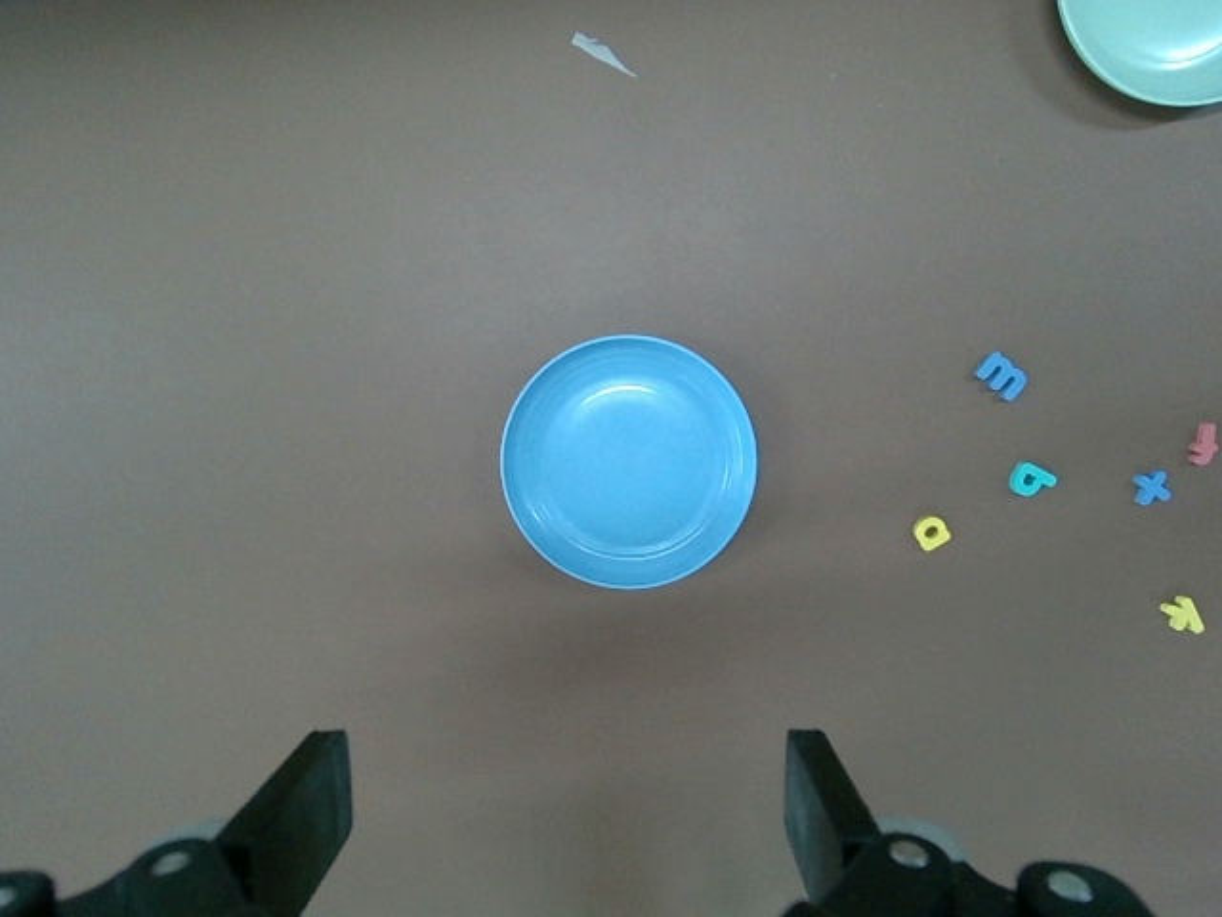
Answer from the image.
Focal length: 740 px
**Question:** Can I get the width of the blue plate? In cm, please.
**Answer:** 19.7

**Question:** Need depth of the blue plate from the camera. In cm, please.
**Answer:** 58.9

